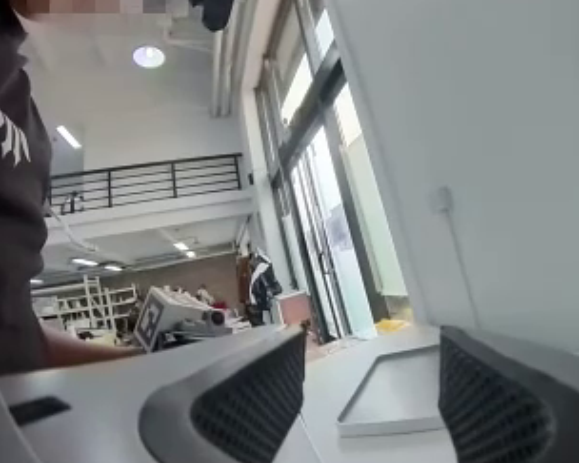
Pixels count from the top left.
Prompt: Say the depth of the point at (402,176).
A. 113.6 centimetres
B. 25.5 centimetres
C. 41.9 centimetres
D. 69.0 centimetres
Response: A

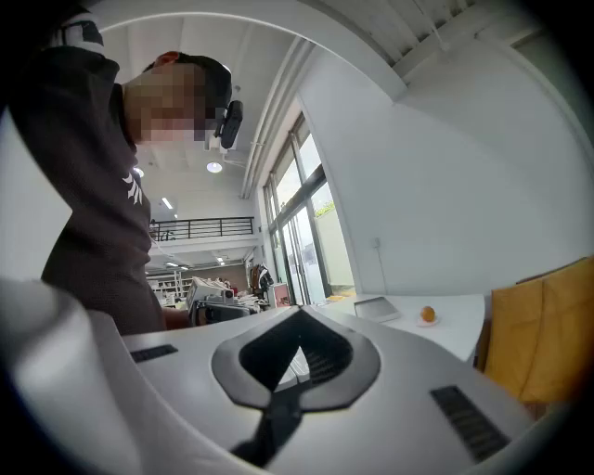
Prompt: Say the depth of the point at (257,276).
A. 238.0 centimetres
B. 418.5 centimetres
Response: B

